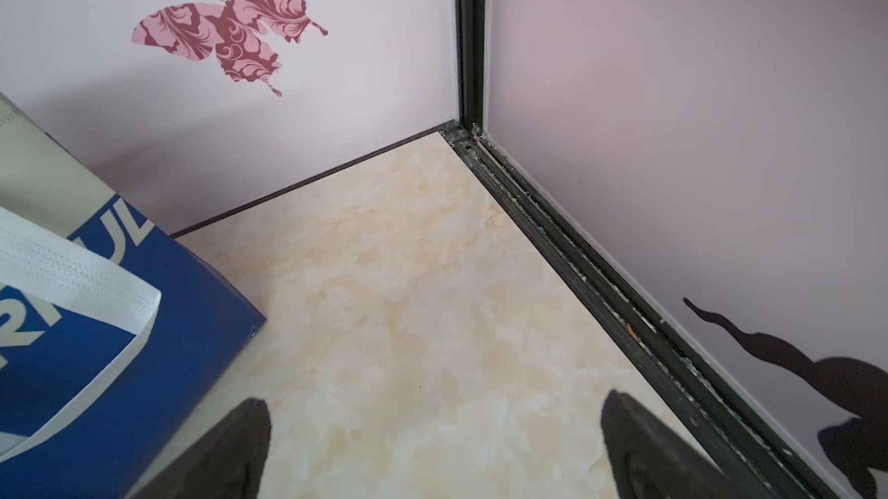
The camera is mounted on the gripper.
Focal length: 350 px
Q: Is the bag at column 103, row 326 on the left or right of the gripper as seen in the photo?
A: Left
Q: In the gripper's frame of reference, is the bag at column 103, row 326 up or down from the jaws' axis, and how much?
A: 5.1 cm down
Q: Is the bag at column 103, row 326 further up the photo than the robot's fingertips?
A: Yes
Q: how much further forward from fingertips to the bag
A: About 8.6 cm
